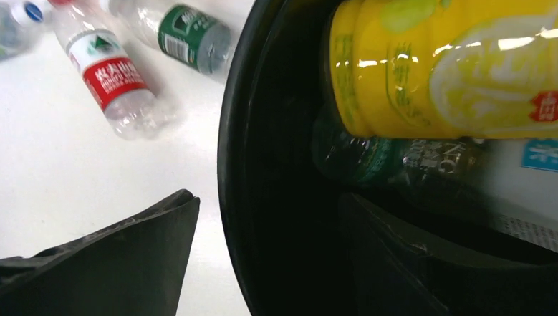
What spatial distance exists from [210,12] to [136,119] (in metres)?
0.161

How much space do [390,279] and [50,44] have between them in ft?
1.778

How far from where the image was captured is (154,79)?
16.03 inches

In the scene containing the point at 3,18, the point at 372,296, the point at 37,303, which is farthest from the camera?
the point at 3,18

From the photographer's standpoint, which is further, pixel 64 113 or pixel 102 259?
pixel 64 113

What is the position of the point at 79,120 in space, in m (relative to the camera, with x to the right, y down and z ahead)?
(-0.288, -0.054, 0.434)

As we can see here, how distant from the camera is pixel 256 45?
0.111 meters

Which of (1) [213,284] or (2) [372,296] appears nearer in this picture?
(2) [372,296]

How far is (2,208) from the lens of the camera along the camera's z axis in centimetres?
47.3

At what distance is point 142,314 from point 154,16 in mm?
346

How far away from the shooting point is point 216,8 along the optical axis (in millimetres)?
380

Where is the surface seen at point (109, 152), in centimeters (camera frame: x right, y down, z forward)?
(-23.8, -0.7, 42.8)

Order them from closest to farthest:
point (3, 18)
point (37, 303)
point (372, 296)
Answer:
point (37, 303) < point (372, 296) < point (3, 18)

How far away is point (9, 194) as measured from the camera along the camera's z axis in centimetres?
46.8

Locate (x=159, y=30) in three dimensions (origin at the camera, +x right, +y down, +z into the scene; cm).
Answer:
(-13.4, -14.3, 33.9)

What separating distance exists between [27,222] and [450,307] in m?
0.590

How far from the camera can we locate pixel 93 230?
17.43 inches

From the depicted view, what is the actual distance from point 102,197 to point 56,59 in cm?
21.1

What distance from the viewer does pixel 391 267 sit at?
0.278 feet

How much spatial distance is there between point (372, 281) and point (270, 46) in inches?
3.48

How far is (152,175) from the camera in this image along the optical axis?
41.7 cm

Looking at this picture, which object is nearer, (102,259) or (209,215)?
(102,259)

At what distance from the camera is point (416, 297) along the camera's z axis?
70 mm
